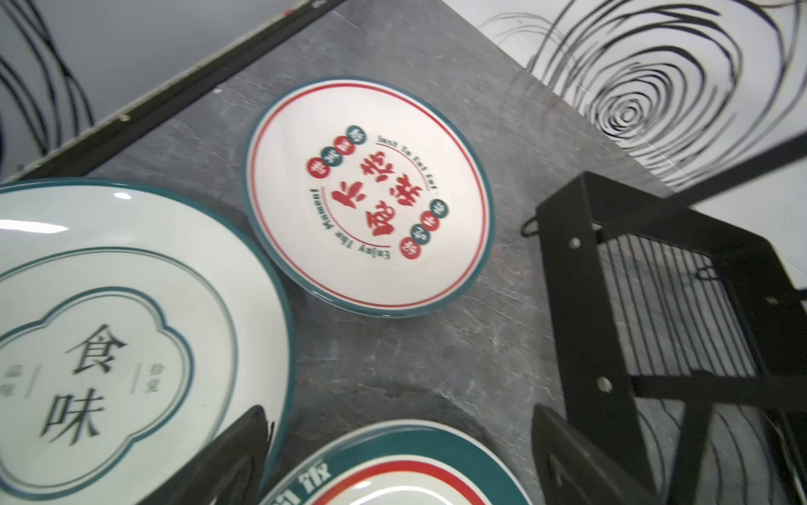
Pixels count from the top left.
required vertical gripper shift to the teal-and-red-rimmed plate located at (368, 192), wrist frame:
up: 0.024 metres
axial distance tip to the dish rack located at (679, 318):
0.192 metres
the teal-and-red-rimmed plate located at (368, 192) offset from fingertips along pointing direction:
0.172 metres
side shift to align with the dish rack located at (679, 318):
right: 0.316 metres
the teal-rimmed plate located at (147, 342) L-R distance from jaws:
left: 0.141 metres
